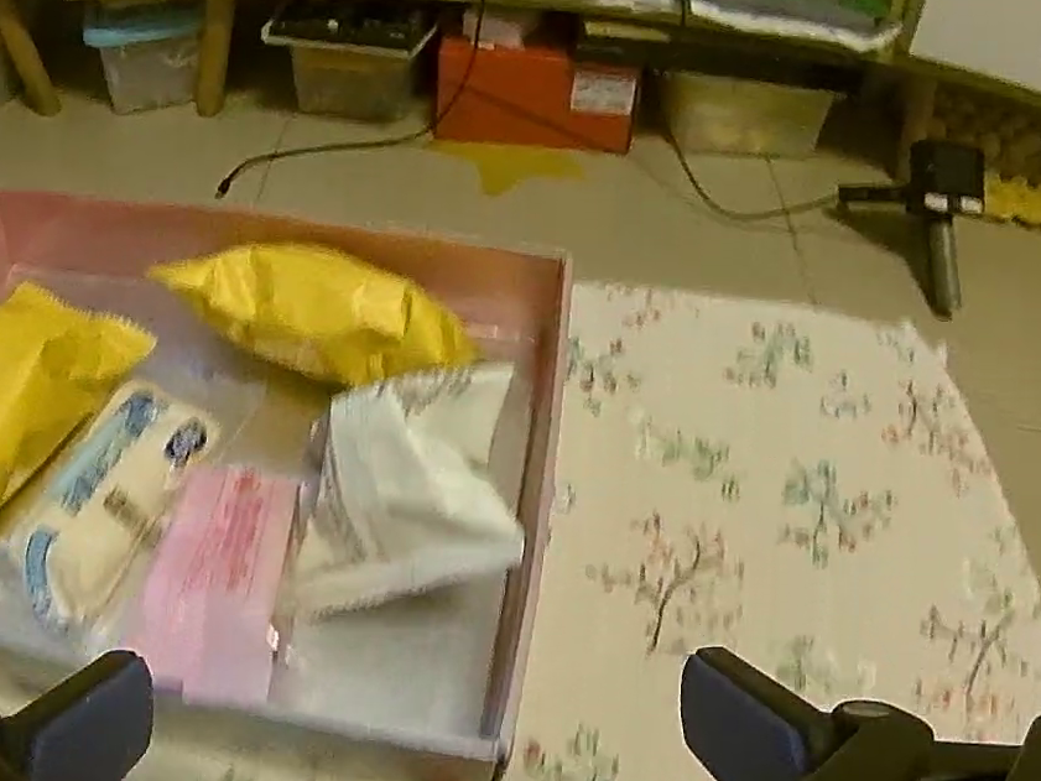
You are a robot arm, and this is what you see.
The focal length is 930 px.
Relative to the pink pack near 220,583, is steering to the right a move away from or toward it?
away from
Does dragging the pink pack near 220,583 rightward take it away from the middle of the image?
no
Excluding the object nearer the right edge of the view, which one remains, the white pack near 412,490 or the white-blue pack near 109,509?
the white-blue pack
